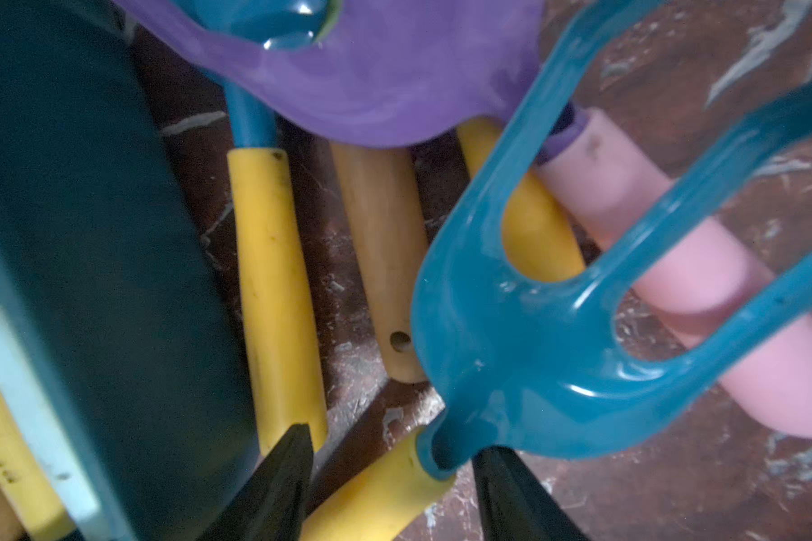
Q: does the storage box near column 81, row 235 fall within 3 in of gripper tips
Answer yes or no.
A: no
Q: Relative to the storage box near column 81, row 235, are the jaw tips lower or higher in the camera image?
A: lower
